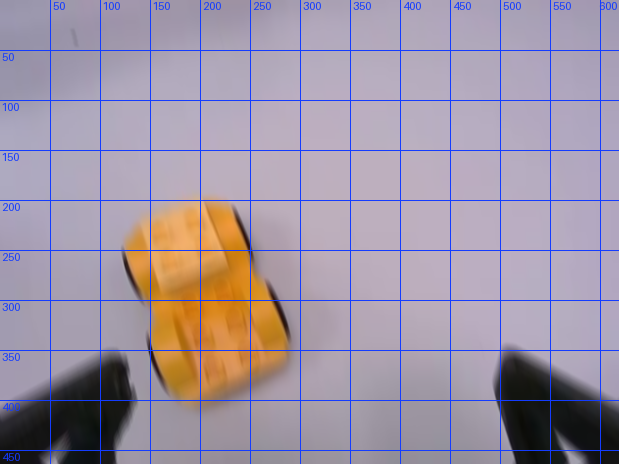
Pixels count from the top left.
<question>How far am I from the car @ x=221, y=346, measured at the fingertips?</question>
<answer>3.4 inches.</answer>
